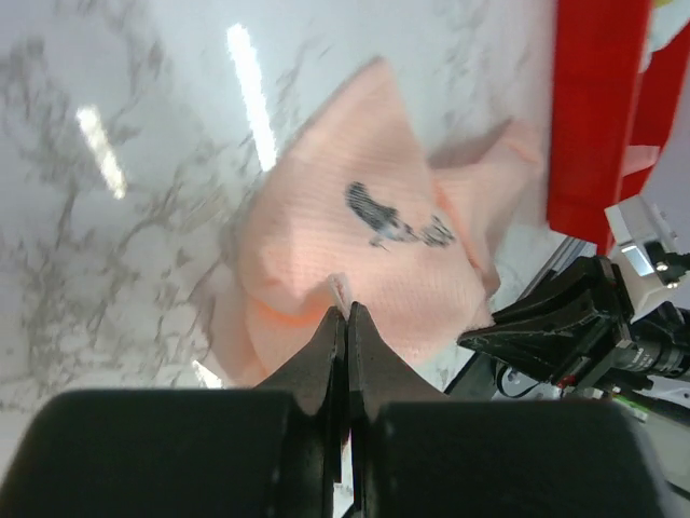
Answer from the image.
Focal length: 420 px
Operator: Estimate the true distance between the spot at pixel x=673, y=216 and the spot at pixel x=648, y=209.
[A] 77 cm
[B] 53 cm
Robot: [B] 53 cm
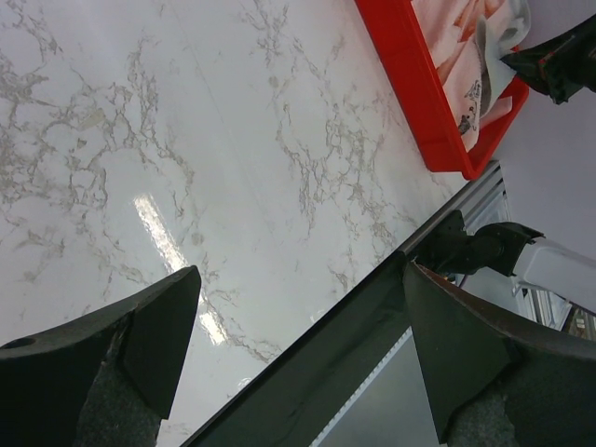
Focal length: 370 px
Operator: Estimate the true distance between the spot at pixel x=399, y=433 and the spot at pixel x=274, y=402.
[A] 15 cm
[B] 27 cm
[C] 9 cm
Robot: [B] 27 cm
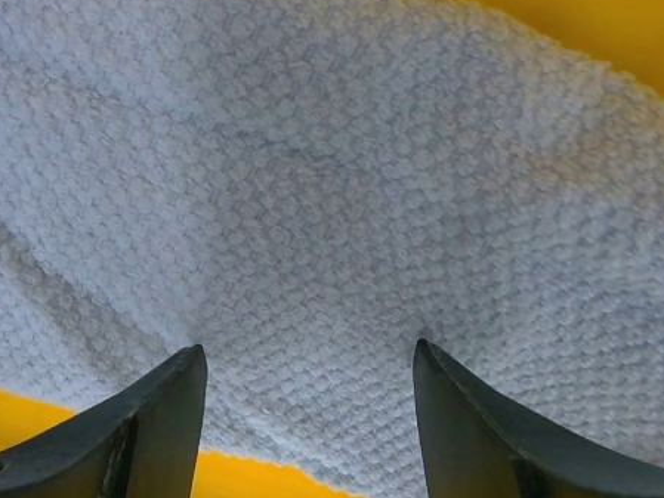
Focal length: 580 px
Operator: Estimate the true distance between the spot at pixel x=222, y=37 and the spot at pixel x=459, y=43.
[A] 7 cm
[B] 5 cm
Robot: [B] 5 cm
